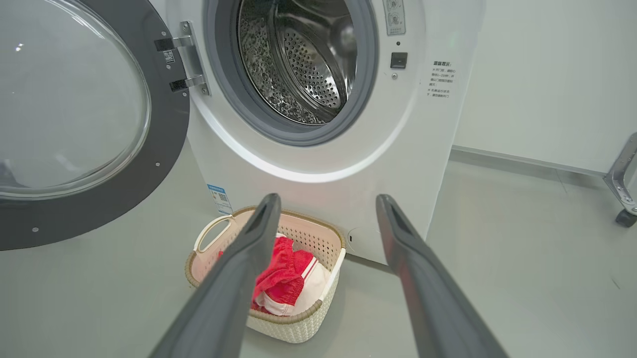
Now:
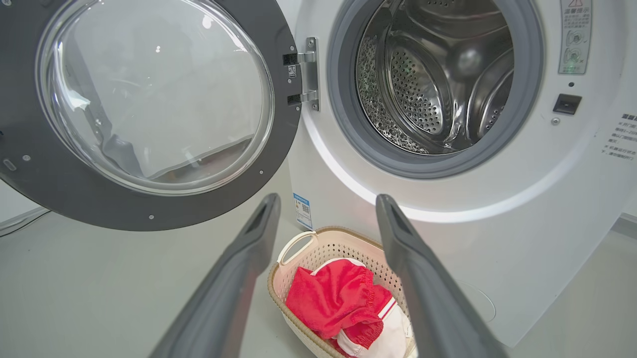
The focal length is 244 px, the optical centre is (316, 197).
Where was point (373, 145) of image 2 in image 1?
[271, 122]
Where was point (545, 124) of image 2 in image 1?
[388, 80]
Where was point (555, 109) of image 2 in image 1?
[392, 66]
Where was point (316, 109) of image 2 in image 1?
[207, 93]
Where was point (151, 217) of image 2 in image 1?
[36, 227]
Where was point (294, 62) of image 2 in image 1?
[171, 47]
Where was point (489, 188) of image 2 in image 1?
[363, 142]
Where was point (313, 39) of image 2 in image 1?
[187, 22]
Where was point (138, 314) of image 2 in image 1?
[55, 341]
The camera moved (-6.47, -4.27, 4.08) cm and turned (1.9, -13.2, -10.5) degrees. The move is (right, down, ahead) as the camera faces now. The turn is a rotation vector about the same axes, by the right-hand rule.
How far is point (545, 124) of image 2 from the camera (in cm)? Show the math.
Same point in image 1: (388, 80)
Lens distortion: too large to triangulate
Estimated depth ~ 28.2 cm
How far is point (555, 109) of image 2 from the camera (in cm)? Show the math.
Same point in image 1: (392, 66)
Lens distortion: too large to triangulate
Estimated depth ~ 26.8 cm
